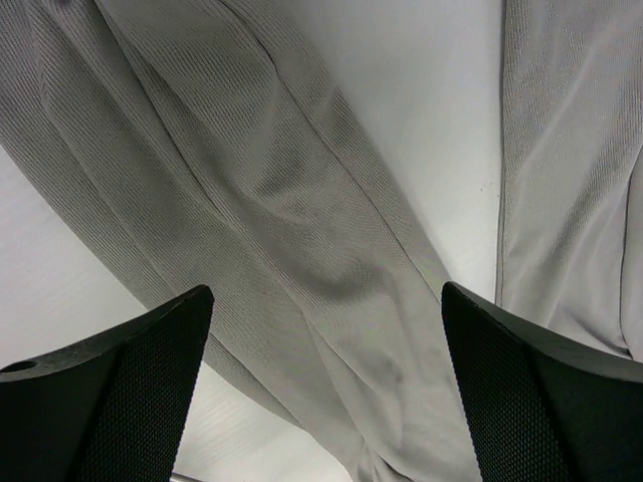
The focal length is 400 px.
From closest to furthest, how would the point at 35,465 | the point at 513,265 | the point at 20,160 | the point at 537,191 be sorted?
1. the point at 35,465
2. the point at 20,160
3. the point at 537,191
4. the point at 513,265

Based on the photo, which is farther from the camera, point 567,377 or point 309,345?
point 309,345

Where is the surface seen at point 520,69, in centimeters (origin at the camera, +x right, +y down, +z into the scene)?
(8.2, -7.3, 16.4)

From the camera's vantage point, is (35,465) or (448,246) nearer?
(35,465)

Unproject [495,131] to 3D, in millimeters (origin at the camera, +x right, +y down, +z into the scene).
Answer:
(80, -53, 186)

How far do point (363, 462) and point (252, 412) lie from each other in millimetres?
151

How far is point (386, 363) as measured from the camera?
265 millimetres

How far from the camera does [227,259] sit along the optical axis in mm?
180

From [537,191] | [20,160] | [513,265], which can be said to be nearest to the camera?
[20,160]

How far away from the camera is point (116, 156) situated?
14.1cm

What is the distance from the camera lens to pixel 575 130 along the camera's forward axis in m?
0.196

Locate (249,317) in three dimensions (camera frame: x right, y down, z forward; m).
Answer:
(-0.040, 0.039, 0.204)

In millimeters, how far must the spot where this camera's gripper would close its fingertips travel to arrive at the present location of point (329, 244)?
46

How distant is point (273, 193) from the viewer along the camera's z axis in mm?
168

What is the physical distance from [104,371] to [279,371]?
6.55 inches

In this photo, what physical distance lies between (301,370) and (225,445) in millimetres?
90

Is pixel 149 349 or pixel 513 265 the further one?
pixel 513 265

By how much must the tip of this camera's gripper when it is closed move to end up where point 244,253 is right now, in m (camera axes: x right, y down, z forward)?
(-0.036, -0.014, 0.032)

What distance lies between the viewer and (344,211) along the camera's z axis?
18.3 centimetres

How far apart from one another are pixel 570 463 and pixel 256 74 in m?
0.140

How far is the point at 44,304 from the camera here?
167 mm

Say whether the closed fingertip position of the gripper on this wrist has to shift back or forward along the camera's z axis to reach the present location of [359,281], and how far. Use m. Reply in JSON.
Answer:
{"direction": "forward", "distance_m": 0.062}

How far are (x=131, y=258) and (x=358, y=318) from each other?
12.4cm

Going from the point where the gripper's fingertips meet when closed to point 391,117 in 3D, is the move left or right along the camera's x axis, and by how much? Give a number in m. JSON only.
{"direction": "right", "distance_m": 0.029}

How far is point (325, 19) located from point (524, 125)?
0.349 feet

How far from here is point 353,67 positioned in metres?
0.149

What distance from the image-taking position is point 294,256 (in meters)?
0.188
